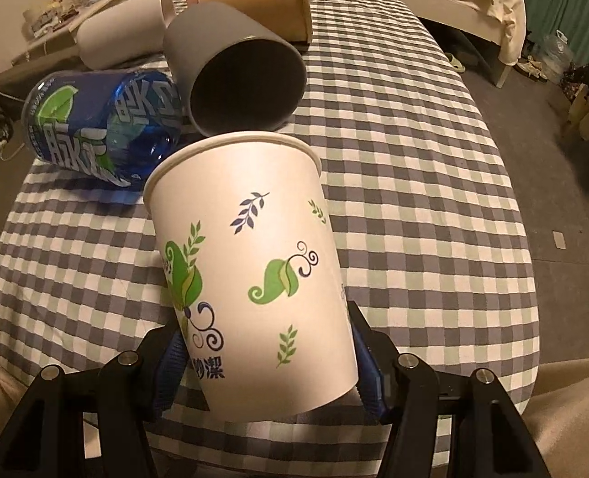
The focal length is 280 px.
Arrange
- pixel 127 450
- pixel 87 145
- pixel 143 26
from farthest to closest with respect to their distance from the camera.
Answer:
pixel 143 26 → pixel 87 145 → pixel 127 450

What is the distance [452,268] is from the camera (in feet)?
0.45

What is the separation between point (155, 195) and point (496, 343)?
0.582 feet

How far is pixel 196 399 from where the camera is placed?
10.8cm

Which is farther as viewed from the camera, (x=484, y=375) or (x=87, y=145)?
(x=87, y=145)

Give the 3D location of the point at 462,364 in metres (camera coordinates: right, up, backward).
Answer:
(0.087, -0.064, -0.115)

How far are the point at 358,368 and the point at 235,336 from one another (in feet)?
0.15

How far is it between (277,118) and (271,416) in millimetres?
162

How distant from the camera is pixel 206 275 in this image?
74mm

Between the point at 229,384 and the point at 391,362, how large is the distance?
49mm

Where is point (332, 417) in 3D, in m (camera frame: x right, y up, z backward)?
(0.019, -0.080, -0.107)

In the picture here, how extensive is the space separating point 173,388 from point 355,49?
28.8 centimetres

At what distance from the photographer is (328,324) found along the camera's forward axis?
3.07 inches

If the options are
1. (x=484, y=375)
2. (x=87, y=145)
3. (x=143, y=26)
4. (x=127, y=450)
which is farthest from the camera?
(x=143, y=26)

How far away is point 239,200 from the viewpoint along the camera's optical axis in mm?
76

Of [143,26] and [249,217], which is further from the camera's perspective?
[143,26]

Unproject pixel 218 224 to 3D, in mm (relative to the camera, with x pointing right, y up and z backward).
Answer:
(-20, 4, -74)

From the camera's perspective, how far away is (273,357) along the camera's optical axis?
70mm

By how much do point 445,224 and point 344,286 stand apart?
0.07 metres

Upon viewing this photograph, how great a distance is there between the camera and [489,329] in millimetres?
122

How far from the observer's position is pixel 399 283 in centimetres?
13.3

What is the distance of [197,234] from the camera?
0.07 metres

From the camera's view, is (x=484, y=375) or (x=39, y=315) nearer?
(x=484, y=375)
